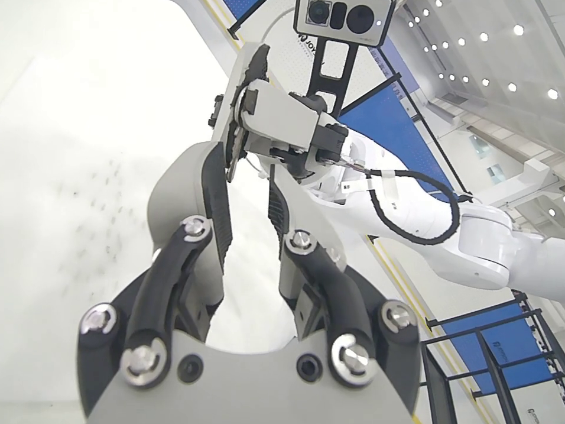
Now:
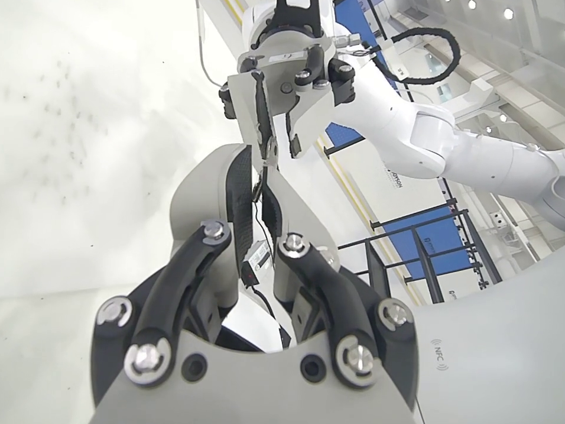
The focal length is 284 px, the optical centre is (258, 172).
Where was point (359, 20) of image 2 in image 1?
[395, 107]
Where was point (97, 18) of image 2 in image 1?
[150, 121]
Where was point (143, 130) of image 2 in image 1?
hidden
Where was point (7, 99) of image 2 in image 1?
[59, 195]
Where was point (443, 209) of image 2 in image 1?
[512, 306]
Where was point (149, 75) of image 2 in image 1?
hidden
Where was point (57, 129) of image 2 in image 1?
[98, 223]
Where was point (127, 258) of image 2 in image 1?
hidden
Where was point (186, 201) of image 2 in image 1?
moved
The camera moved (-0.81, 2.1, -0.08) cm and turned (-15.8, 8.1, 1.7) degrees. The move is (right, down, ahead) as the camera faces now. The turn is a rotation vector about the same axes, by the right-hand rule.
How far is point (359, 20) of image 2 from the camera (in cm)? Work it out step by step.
Match in image 1: (395, 107)
Lens distortion: small
With the camera's turn undone = (395, 107) rotated by (15.8, -8.1, -1.7) degrees = (357, 19)
Disparity in x = 357 − 359 = -2 px, too small to triangulate
Depth ≈ 261.1 cm
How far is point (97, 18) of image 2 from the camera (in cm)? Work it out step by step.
Match in image 1: (150, 121)
Lens distortion: too large to triangulate
Depth ≈ 32.7 cm
